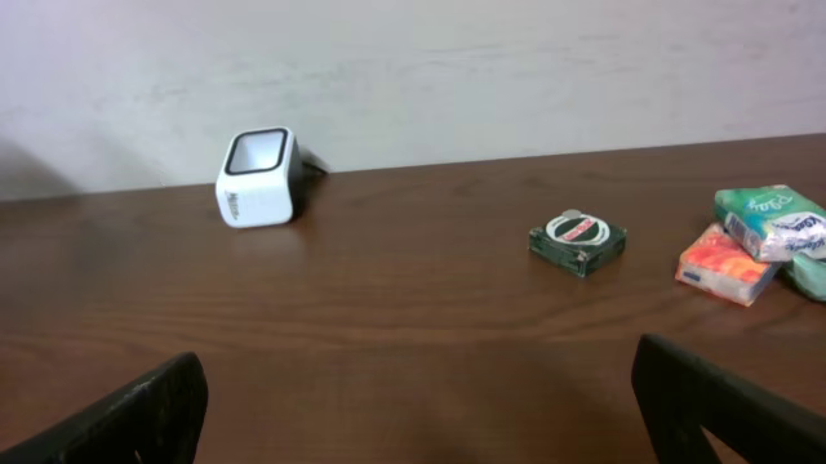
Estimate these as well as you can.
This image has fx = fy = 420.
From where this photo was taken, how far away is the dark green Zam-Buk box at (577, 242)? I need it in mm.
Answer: Approx. 374 mm
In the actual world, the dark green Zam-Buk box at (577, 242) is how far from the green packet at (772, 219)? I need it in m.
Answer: Approx. 0.140 m
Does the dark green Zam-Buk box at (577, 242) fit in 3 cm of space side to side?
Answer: No
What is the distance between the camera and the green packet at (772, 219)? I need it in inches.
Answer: Approx. 12.4 in
